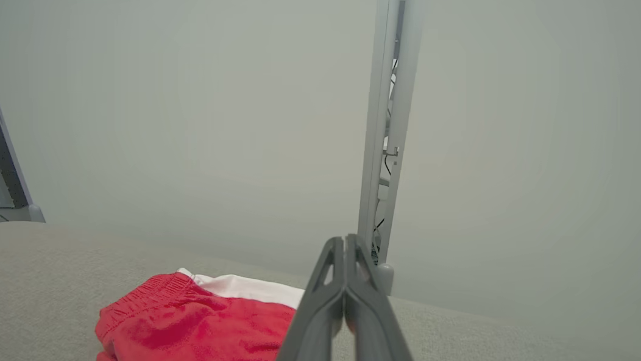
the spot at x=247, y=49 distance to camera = 657 mm.
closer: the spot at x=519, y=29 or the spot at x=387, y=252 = The spot at x=519, y=29.
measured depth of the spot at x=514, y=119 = 515 mm.
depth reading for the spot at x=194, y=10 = 677 mm.
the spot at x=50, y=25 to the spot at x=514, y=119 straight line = 1066 mm.
